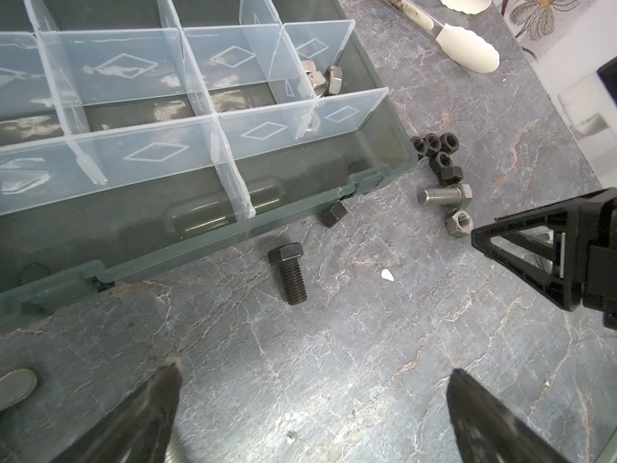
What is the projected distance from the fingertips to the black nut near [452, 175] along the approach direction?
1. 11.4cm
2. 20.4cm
2
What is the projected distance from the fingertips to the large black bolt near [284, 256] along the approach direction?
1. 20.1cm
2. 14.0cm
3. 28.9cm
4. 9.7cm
4
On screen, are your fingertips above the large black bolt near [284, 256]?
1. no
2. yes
1
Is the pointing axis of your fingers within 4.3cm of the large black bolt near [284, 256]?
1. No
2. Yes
2
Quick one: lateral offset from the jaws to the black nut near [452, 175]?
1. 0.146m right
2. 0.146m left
1
